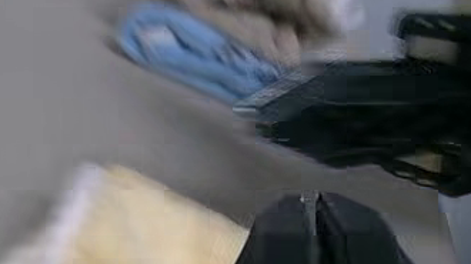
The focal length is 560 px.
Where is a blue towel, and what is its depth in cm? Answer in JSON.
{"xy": [161, 37], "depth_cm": 36.5}
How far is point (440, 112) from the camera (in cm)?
17.4
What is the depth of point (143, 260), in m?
0.171
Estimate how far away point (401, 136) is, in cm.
17.5
